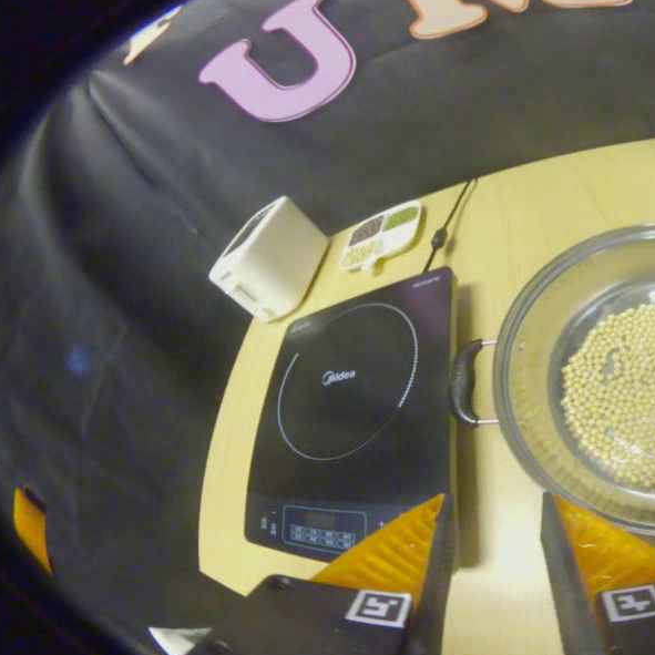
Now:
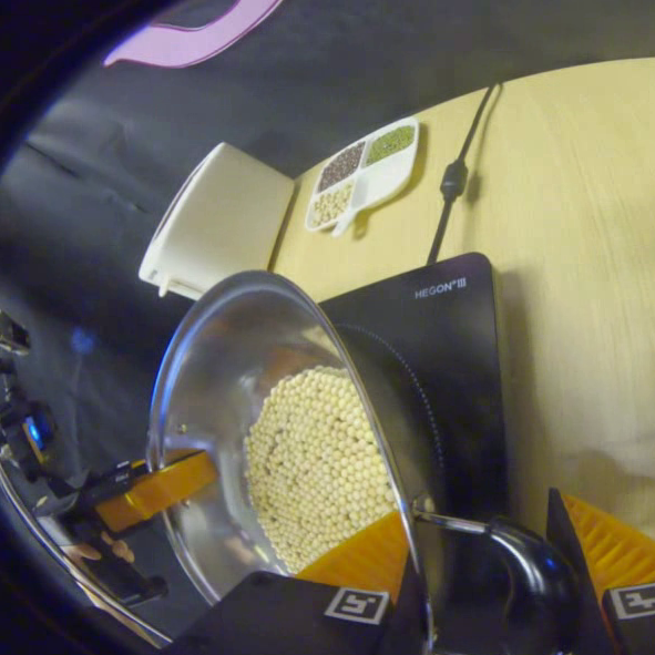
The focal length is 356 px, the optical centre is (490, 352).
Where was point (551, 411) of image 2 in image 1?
[483, 346]
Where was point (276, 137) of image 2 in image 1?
[321, 203]
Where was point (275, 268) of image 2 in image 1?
[311, 292]
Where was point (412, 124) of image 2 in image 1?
[417, 206]
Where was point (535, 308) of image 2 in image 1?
[478, 299]
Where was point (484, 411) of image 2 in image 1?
[444, 326]
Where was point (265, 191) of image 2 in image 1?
[309, 240]
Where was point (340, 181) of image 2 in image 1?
[366, 239]
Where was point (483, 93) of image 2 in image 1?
[464, 185]
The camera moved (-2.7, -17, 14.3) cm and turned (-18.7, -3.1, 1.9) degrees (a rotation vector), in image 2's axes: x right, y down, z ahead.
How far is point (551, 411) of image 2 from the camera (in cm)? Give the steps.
Match in image 1: (483, 346)
Lens distortion: too large to triangulate
Depth ≈ 21.4 cm
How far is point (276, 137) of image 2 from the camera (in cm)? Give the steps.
Match in image 1: (321, 203)
Lens distortion: too large to triangulate
Depth ≈ 35.0 cm
